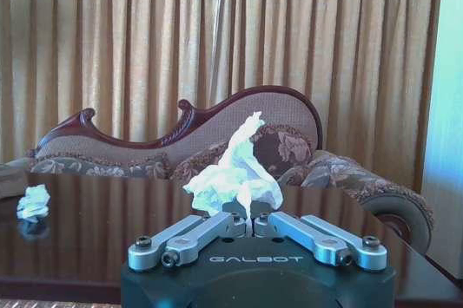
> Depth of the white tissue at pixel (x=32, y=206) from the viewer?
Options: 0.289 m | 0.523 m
0.523 m
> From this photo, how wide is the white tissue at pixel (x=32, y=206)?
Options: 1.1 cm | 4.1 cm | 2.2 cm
4.1 cm
